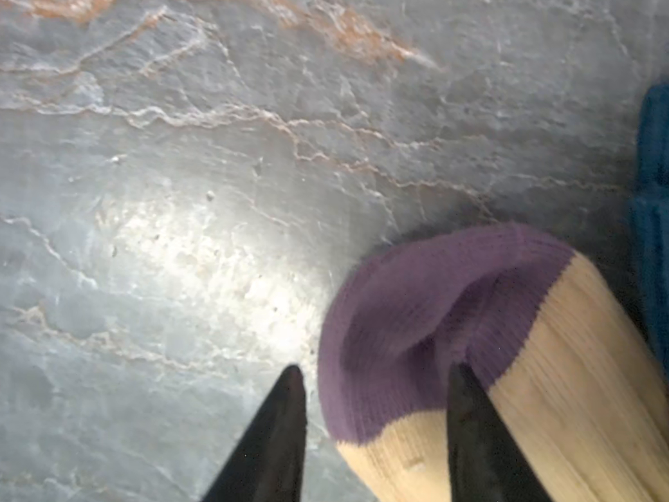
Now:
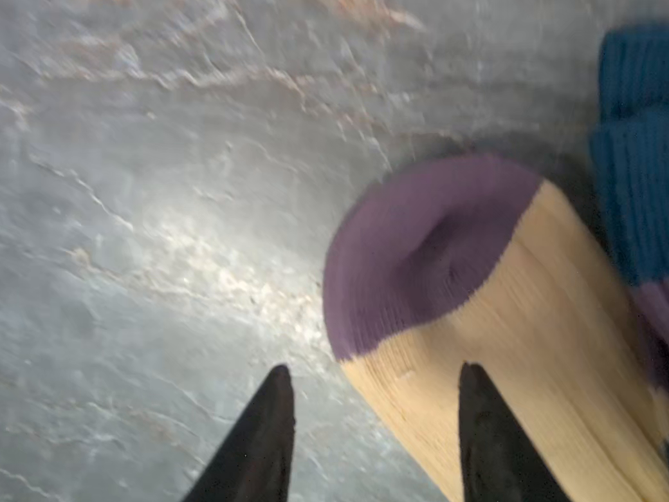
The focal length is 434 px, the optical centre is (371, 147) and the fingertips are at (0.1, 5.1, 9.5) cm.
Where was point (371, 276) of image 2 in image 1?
[376, 353]
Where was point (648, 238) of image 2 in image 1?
out of view
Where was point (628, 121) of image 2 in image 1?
out of view
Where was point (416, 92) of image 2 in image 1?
[426, 140]
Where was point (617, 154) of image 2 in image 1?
[664, 233]
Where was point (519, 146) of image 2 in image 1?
[541, 204]
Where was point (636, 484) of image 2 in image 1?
out of view
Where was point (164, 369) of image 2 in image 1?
[135, 442]
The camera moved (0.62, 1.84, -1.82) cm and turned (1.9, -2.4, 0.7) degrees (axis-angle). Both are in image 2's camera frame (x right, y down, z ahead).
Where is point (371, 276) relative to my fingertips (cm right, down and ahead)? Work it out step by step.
In image 1: (376, 353)
Lens distortion: small
Corrected for the turn = (376, 353) rotated by (-1.9, 2.4, -0.7) degrees = (397, 371)
Disparity in y = 371 − 276 = 95 px
Pixels from centre = 371 − 147 = 224 px
Depth = (focal length × move down − pixels from centre × move ahead) ÷ disparity = (434 × 1.84 − 224 × (-1.82)) ÷ 95 = (798.56 − (-407.68)) ÷ 95 = 1206.24 ÷ 95 = 12.7 cm
Right of the camera ≈ 0.0 cm
Down from the camera ≈ 3.5 cm
From the fingertips = (right, down, depth) − fingertips = (0.0, 3.5, 12.7) − (0.1, 5.1, 9.5) = (-0.1, -1.6, 3.2) cm
Is that point where the fingertips would close? no
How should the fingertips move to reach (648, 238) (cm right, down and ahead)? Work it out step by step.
In image 1: out of view, so can't triangulate
Estimated depth ≈ 11.0 cm
Right of the camera = (x − centre x) × depth ÷ focal length = (648 − 371) × 11.0 ÷ 434 = 7.0 cm
Down from the camera = (y − centre y) × depth ÷ focal length = (238 − 147) × 11.0 ÷ 434 = 2.3 cm
From the fingertips = (right, down, depth) − fingertips = (7.0, 2.3, 11.0) − (0.1, 5.1, 9.5) = (6.9, -2.8, 1.5) cm
Is that point where the fingertips would close? no
